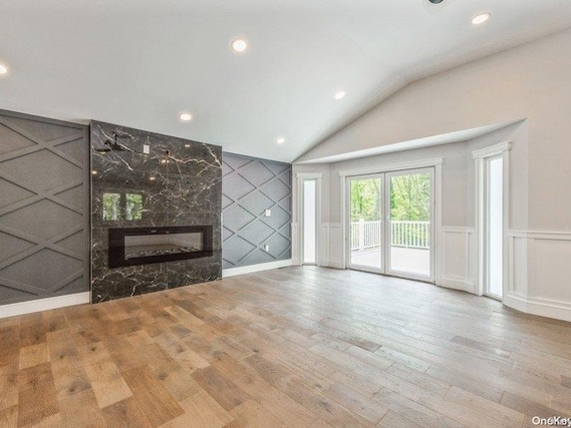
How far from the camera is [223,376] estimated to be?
193 cm

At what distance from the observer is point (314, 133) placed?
4.89m

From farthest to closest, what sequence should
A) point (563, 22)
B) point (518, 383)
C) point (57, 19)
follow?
point (563, 22) > point (57, 19) > point (518, 383)

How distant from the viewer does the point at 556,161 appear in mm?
2920

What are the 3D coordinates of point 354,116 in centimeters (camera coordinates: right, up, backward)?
(123, 172, -461)

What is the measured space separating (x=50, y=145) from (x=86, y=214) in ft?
3.11

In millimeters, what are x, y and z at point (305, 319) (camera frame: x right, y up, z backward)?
(229, -1196, -2963)

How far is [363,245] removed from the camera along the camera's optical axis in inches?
221

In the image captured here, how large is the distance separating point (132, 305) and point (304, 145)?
398cm

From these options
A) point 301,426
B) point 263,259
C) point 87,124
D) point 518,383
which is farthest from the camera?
point 263,259

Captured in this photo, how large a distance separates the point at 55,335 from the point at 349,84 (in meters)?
4.59

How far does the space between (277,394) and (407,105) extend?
13.8ft

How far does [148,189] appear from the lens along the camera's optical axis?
13.3ft

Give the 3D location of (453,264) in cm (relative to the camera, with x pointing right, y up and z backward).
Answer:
(273, -81, -424)

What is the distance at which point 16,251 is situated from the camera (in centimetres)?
313

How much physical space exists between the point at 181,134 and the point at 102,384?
3.53 m

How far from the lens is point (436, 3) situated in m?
2.50

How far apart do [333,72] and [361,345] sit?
3255 millimetres

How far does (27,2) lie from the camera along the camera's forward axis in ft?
6.83

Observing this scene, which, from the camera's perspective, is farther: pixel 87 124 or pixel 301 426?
pixel 87 124

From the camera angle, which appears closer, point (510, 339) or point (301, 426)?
point (301, 426)

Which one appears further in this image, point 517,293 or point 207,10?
point 517,293

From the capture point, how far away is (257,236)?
18.1ft
